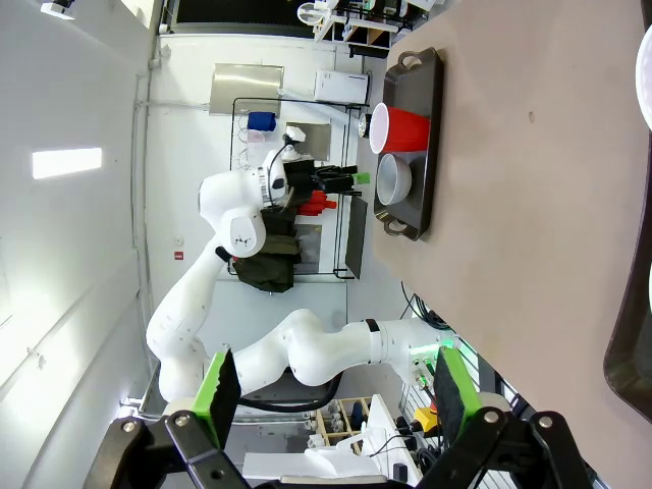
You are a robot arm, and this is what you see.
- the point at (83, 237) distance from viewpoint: 2.99 metres
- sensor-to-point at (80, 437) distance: 2.68 metres
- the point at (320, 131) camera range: 4.51 metres
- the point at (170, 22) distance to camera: 4.04 metres
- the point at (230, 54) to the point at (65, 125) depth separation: 1.57 metres
